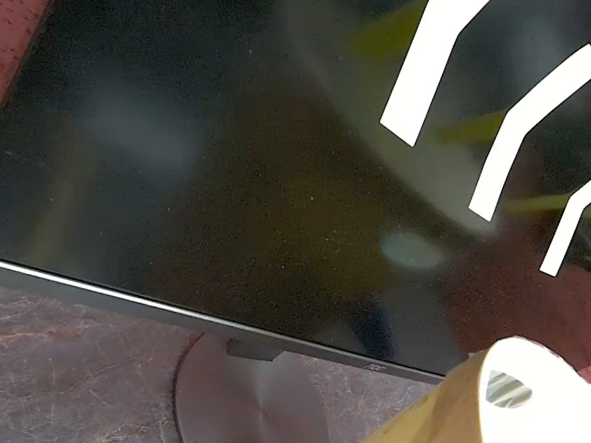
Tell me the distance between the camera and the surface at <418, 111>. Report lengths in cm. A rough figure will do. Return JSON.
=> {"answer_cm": 16}
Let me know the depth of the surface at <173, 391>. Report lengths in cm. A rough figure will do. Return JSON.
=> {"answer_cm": 43}
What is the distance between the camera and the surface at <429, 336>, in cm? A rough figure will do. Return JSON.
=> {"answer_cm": 35}
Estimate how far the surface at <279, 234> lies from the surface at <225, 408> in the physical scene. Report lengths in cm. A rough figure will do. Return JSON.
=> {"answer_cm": 30}
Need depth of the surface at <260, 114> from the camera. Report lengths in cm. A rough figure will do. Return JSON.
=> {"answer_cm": 17}
